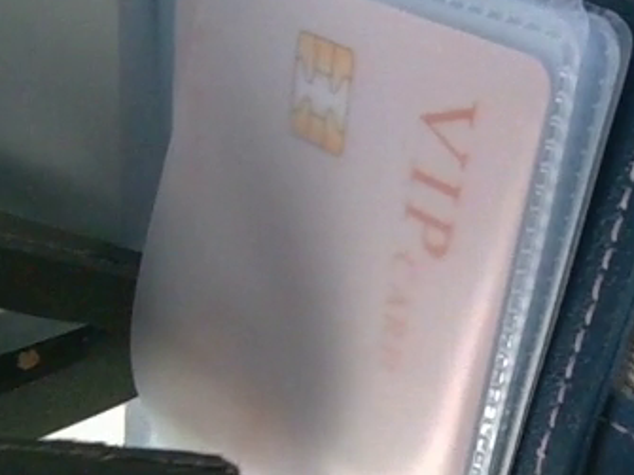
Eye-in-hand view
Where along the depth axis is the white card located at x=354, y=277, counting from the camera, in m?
Approx. 0.093 meters

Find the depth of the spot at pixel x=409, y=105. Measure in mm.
Approx. 82 millimeters

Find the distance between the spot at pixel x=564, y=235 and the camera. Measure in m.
Approx. 0.073 meters

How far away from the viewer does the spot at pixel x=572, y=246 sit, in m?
Approx. 0.074 meters

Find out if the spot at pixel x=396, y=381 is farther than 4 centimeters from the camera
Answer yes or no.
Yes

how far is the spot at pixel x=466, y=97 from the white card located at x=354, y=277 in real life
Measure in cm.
Approx. 2.6 centimeters

